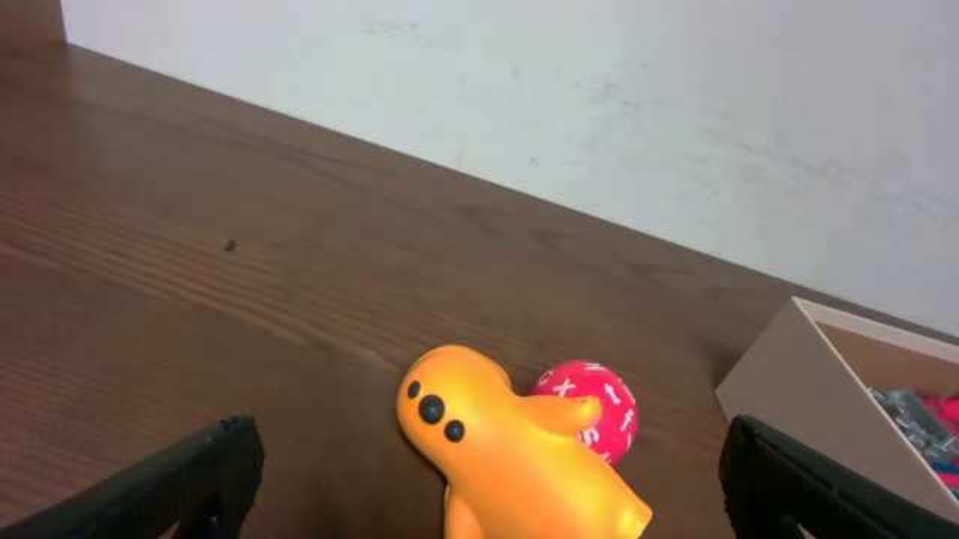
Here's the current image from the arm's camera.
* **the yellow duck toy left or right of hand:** right
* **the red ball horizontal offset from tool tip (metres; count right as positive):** +0.05
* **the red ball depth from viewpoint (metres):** 0.28
